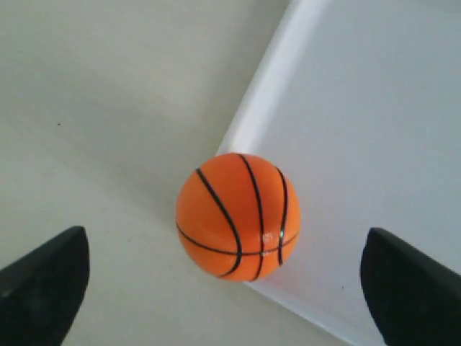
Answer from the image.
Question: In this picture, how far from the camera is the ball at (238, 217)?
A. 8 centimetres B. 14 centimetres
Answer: B. 14 centimetres

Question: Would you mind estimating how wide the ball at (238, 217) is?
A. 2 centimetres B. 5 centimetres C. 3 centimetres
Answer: B. 5 centimetres

